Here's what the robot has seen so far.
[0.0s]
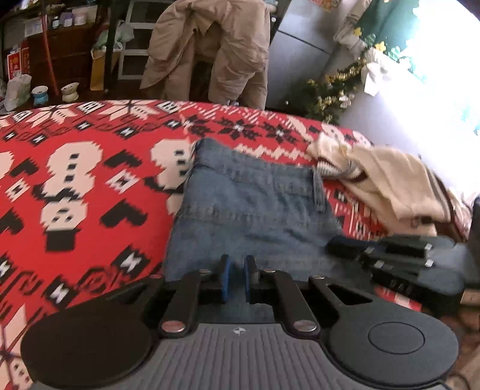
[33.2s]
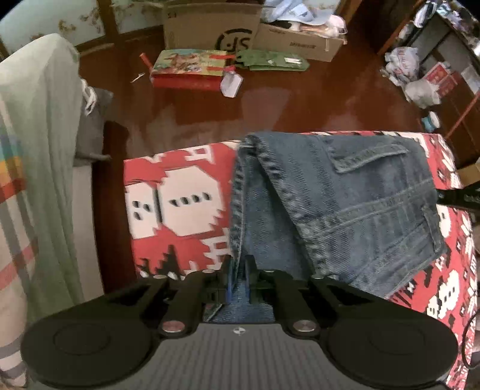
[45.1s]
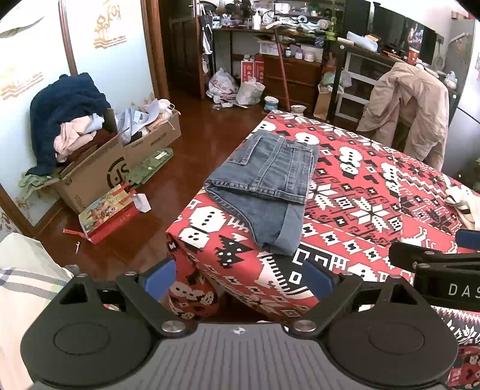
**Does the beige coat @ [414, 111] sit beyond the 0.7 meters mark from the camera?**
Yep.

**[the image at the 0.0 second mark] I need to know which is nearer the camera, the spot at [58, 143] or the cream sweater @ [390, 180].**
The spot at [58, 143].

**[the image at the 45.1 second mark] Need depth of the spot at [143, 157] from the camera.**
Approximately 1.263 meters.

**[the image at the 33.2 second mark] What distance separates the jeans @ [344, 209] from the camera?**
Approximately 0.181 meters.

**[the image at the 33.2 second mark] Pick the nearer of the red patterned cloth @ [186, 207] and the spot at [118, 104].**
The red patterned cloth @ [186, 207].

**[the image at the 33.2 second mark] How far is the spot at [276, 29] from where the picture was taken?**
Approximately 0.767 meters.

